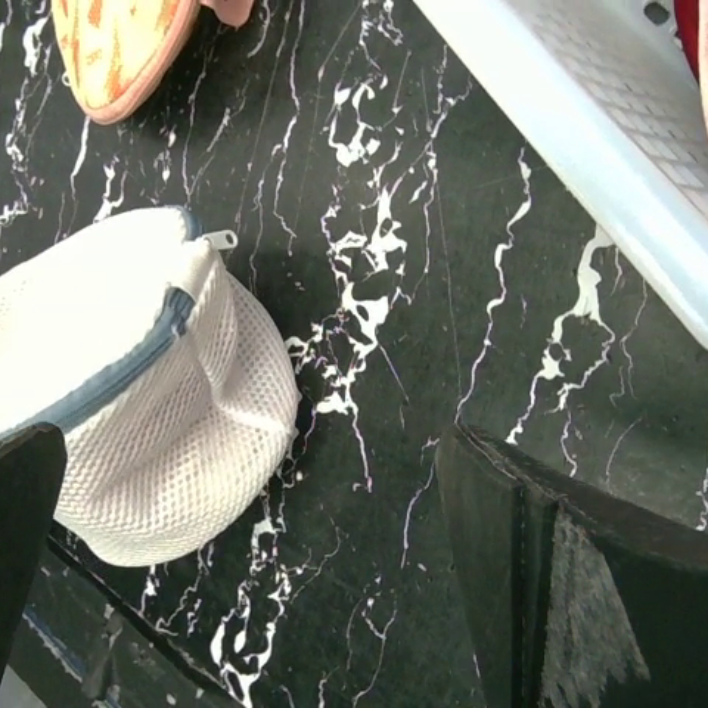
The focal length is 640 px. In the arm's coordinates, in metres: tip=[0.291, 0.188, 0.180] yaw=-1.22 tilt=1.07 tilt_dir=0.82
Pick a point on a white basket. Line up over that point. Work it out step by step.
White basket: at (580, 67)
Spot straight below the gripper: (495, 407)
Error right in the image ≈ 0.056 m
Error up in the image ≈ 0.100 m
Image right, in the arm's axes = (cos(yaw), sin(yaw)) = (cos(-1.22), sin(-1.22)) = (0.344, -0.939)
Image up, in the arm's axes = (-sin(yaw), cos(yaw)) = (0.939, 0.344)
Move = error right × image right + error up × image up = 0.056 × (0.344, -0.939) + 0.100 × (0.939, 0.344) = (0.113, -0.018) m
Goal = tip + move = (0.291, 0.188) + (0.113, -0.018) = (0.404, 0.170) m
Distance to move = √(0.113² + (-0.018)²) = 0.114 m
Lined up already (within 0.02 m)? 0.114 ≥ 0.02, so no
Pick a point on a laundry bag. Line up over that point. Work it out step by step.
Laundry bag: at (115, 342)
Spot straight below the gripper: (495, 407)
Error right in the image ≈ -0.114 m
Error up in the image ≈ 0.027 m
Image right, in the arm's axes = (cos(yaw), sin(yaw)) = (cos(-1.22), sin(-1.22)) = (0.344, -0.939)
Image up, in the arm's axes = (-sin(yaw), cos(yaw)) = (0.939, 0.344)
Move = error right × image right + error up × image up = -0.114 × (0.344, -0.939) + 0.027 × (0.939, 0.344) = (-0.014, 0.116) m
Goal = tip + move = (0.291, 0.188) + (-0.014, 0.116) = (0.277, 0.304) m
Distance to move = √((-0.014)² + 0.116²) = 0.117 m
Lined up already (within 0.02 m)? 0.117 ≥ 0.02, so no
